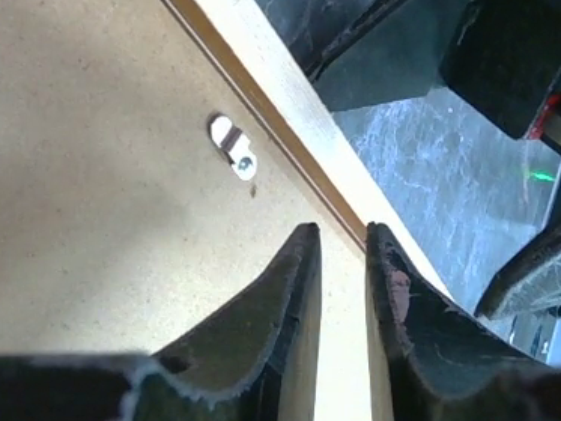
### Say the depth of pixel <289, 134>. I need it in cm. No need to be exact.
18 centimeters

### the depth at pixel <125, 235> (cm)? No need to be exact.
15 centimeters

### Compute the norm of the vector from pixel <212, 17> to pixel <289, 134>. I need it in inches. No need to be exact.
2 inches

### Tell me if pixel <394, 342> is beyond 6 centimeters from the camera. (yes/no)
Yes

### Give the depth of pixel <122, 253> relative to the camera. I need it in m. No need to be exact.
0.15 meters

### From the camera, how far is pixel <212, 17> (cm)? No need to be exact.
15 centimeters

